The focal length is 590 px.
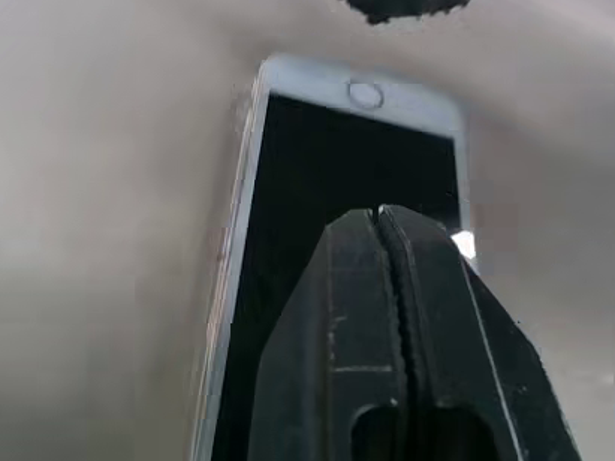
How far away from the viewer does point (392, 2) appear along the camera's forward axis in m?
0.115

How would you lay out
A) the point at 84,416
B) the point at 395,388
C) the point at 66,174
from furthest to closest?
the point at 66,174
the point at 84,416
the point at 395,388

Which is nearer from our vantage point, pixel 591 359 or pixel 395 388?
pixel 395 388

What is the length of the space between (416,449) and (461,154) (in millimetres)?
112

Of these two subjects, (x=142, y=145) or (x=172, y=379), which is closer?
(x=172, y=379)

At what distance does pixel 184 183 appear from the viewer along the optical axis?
14.1 cm

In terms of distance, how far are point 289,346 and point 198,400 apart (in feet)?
0.170

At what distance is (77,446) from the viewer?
0.102 m

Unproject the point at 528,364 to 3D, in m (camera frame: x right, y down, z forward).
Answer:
(0.024, 0.014, 0.062)

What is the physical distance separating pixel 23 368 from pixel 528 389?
0.088 metres

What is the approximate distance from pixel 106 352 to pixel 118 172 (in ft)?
0.147

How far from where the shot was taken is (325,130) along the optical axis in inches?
5.87

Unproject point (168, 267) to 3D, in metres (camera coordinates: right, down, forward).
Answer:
(-0.029, 0.008, 0.127)

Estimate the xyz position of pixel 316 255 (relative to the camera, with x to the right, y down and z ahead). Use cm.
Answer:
(0.1, 0.3, 7.9)

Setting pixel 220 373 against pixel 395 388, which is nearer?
pixel 395 388

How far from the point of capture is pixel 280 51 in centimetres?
17.8

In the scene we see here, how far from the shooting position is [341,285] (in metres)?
0.070

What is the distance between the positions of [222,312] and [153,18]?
10.2 cm

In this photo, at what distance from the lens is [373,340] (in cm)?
6.3

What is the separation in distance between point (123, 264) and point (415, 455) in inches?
3.23

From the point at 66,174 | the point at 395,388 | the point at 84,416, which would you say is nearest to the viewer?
the point at 395,388

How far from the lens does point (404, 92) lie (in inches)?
6.61

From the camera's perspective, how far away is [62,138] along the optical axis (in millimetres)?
141
